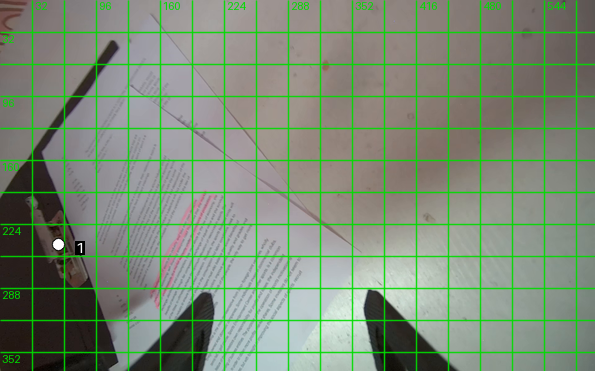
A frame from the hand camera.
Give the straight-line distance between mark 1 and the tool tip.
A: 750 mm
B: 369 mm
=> B
